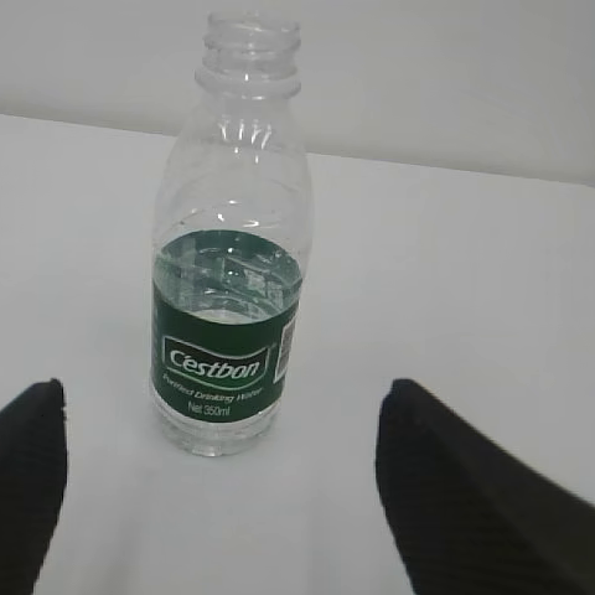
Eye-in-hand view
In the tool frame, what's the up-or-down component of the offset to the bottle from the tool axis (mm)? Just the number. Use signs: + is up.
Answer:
10
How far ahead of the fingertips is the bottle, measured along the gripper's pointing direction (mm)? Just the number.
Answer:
98
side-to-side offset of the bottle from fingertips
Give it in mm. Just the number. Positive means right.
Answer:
7
